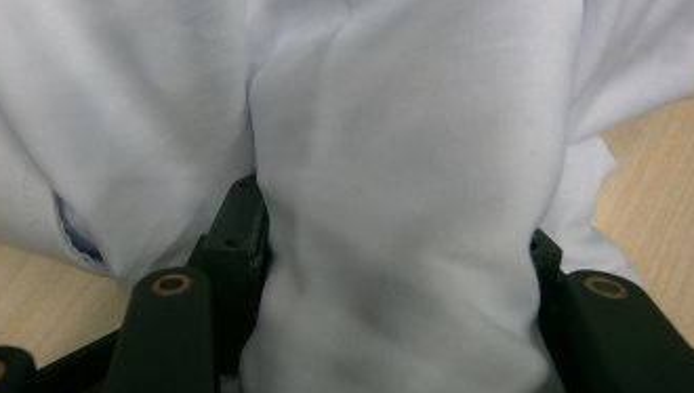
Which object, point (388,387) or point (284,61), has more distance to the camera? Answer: That's point (284,61).
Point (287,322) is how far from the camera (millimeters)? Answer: It's about 70 mm away.
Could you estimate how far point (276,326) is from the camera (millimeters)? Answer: About 70 mm.
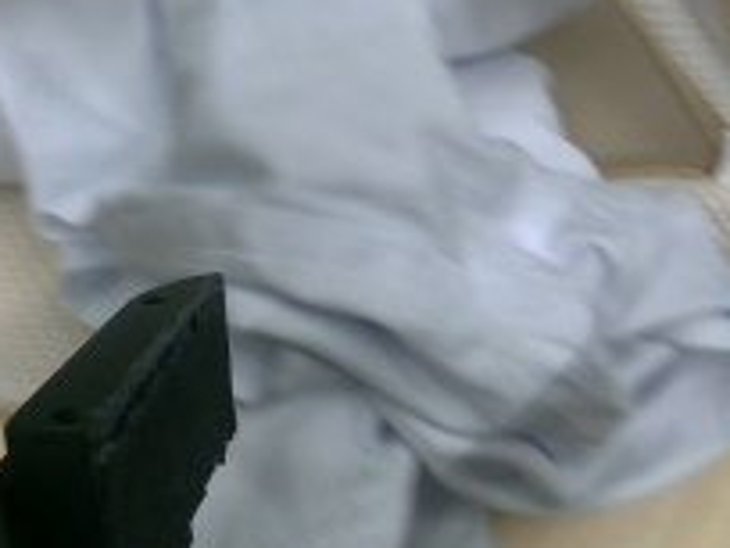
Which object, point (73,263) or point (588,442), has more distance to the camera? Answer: That's point (73,263).
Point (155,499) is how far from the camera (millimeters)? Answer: It's about 76 mm away.
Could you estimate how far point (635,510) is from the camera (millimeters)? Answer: About 181 mm.
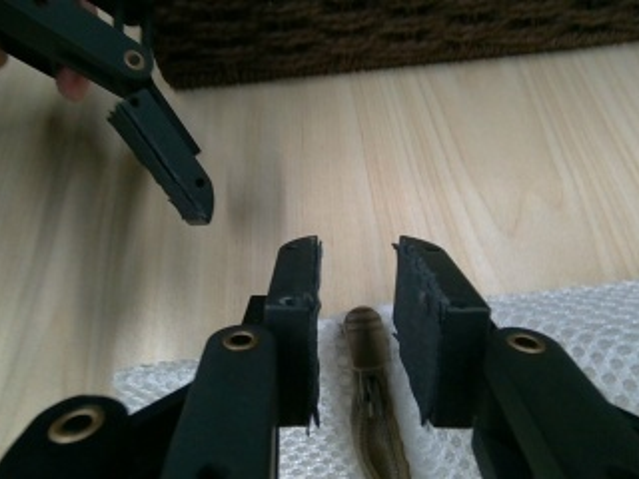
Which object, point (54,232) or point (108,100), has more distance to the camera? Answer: That's point (108,100).
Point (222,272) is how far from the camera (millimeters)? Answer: It's about 158 mm away.
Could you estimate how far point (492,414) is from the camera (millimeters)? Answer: About 68 mm.
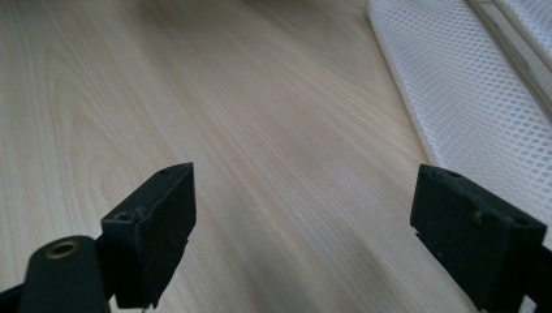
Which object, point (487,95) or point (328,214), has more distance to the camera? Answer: That's point (487,95).
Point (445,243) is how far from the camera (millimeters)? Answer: It's about 80 mm away.
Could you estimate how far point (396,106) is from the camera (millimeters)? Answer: About 165 mm.
